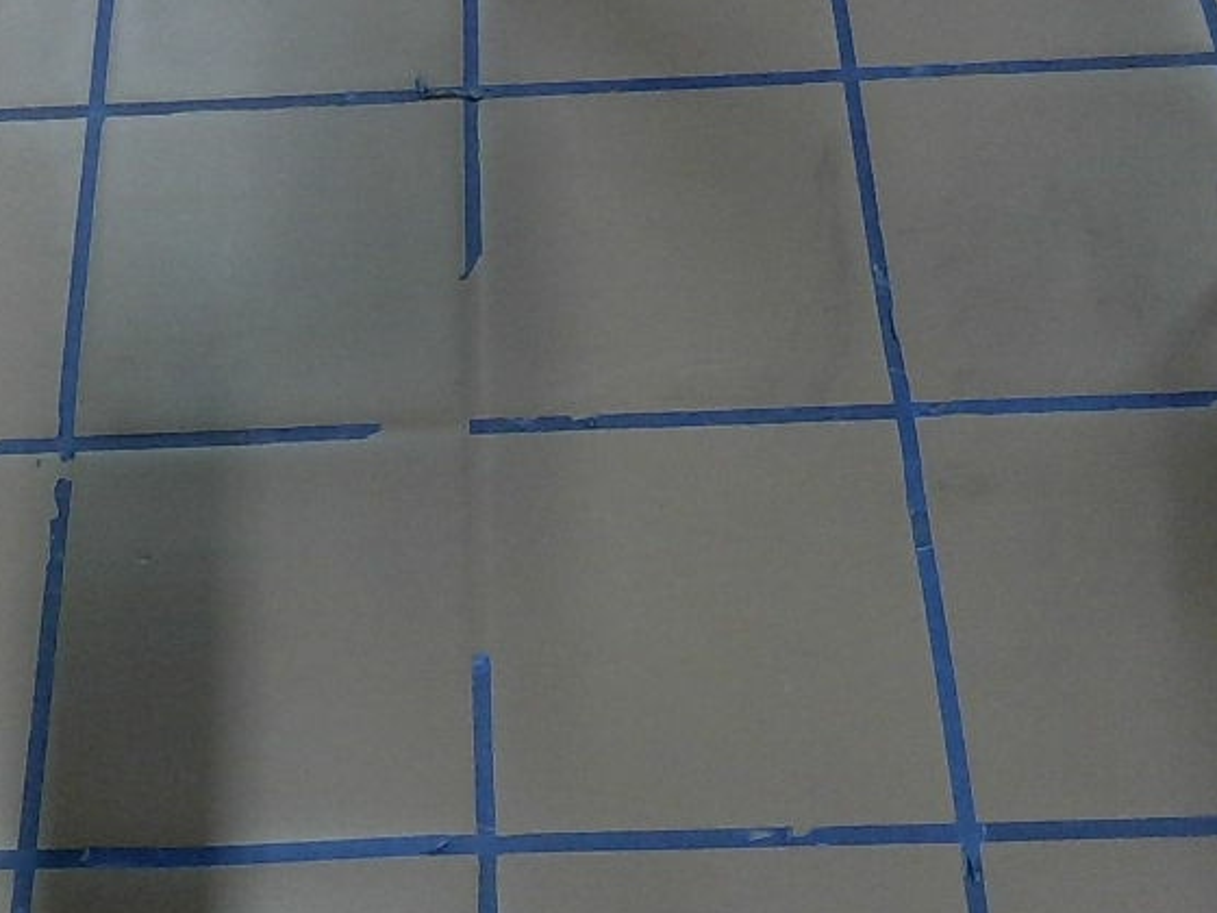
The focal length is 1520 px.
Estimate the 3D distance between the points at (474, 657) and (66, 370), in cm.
30.4
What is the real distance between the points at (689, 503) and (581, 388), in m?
0.09
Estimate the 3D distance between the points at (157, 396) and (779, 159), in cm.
41.0
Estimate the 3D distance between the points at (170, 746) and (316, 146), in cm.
39.2
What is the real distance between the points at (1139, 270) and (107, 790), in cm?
66.5
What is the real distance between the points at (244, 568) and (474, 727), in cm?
16.0
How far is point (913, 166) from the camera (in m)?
0.94
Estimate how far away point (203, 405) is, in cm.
90.0
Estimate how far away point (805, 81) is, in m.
0.97
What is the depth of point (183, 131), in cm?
98.1
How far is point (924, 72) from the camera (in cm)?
96.6
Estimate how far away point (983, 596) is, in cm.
82.7
